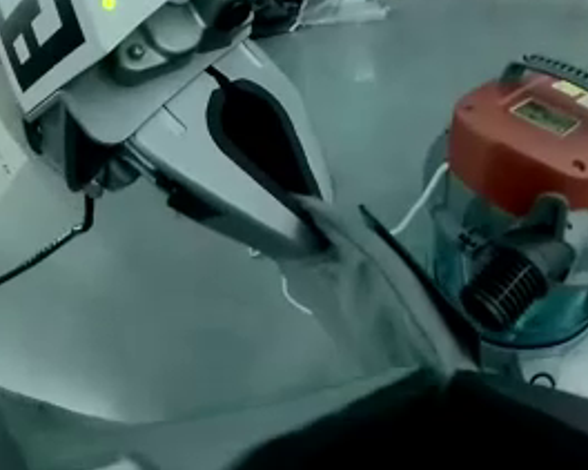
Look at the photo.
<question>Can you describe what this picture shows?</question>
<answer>A tilted, greenish view looks down at a pale machine part with a dark oval opening on the left and a device with a red top and a clear lower body on the right, above a smooth grey floor.</answer>
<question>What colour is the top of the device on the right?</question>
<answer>Red</answer>
<question>Give me the direct distance from pixel (395, 199) to the red-topped vacuum cleaner at (549, 172).</question>
<answer>60 cm</answer>
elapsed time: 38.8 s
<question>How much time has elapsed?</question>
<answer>The elapsed time is 38.8 seconds.</answer>
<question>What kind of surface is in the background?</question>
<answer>A smooth grey floor</answer>
<question>Range to pixel (495, 63)?</question>
<answer>105 cm</answer>
<question>Less than 40 cm from the camera: is that where the red-topped vacuum cleaner at (549, 172) is? Yes or no?</question>
<answer>Yes</answer>
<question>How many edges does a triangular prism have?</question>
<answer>A triangular prism has nine edges.</answer>
